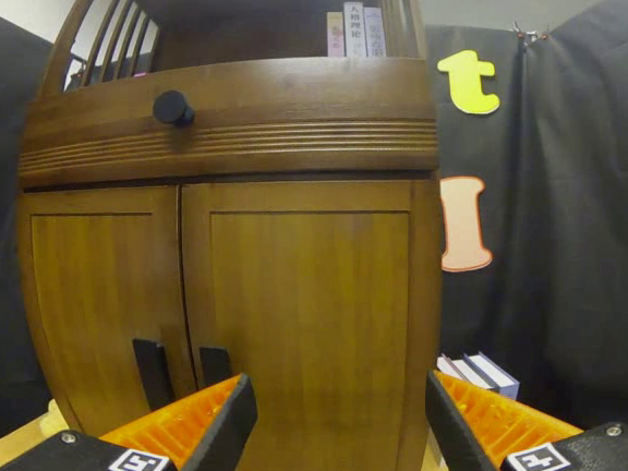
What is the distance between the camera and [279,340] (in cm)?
36.6

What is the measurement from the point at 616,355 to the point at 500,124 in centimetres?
82.1

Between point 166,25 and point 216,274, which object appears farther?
point 166,25

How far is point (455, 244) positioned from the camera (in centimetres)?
99.2

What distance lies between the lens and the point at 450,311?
0.996m

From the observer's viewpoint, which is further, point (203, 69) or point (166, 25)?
point (166, 25)

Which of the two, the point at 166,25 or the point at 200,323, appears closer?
the point at 200,323

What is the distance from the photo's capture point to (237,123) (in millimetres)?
355

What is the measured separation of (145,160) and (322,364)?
1.083 ft

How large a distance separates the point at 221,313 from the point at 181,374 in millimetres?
114

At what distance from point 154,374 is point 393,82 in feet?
1.549

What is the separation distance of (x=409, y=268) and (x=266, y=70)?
297 mm

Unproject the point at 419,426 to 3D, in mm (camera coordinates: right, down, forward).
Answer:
(127, 277, 365)

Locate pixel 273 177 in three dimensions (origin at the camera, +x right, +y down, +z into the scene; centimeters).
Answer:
(-4.3, -6.9, 35.8)

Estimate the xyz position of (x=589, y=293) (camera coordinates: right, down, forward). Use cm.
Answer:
(54.7, 14.1, 53.0)

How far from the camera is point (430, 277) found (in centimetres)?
34.9

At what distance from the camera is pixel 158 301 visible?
0.372 meters

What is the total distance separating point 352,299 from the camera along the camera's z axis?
0.358 metres

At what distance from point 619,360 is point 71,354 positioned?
911mm

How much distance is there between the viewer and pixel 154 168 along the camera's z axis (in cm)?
36.2

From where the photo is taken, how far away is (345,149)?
0.345 m
